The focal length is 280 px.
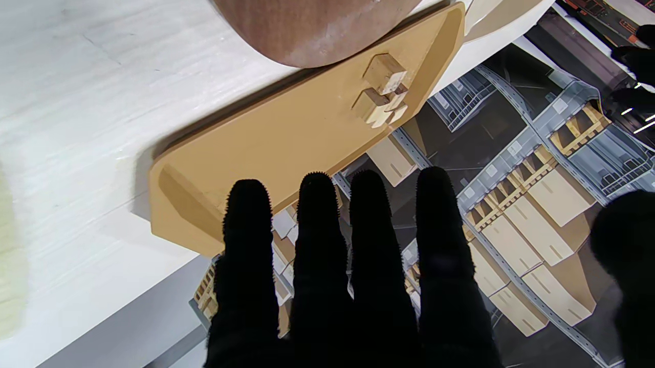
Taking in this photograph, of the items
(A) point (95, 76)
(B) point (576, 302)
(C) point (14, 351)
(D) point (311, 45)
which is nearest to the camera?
(A) point (95, 76)

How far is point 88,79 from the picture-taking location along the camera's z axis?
125mm

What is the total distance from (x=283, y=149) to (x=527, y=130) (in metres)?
0.497

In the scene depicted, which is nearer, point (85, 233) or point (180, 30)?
point (180, 30)

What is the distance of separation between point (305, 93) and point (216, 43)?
0.095 meters

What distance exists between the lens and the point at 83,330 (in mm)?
321

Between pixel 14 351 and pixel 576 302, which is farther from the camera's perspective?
pixel 576 302

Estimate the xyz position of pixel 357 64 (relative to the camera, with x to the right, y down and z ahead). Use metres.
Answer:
(0.022, -0.109, 0.256)

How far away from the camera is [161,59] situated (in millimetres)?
139

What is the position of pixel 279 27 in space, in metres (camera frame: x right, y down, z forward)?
(-0.029, -0.083, 0.149)

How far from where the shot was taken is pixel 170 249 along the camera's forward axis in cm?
30.5

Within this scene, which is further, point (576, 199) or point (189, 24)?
point (576, 199)

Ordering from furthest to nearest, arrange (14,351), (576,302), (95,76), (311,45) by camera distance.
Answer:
(576,302) > (14,351) > (311,45) > (95,76)

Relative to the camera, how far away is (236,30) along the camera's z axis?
13.6 centimetres

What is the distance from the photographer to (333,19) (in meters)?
0.171

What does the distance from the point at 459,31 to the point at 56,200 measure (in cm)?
37.5

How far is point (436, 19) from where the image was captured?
0.930 feet

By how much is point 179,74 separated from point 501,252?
0.591m

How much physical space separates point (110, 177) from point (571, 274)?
670mm

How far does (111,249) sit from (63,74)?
0.564 feet

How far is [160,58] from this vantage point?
0.139m

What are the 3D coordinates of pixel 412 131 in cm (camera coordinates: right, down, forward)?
(17.2, -11.3, 61.4)

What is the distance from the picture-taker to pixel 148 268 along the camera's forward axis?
30.5cm
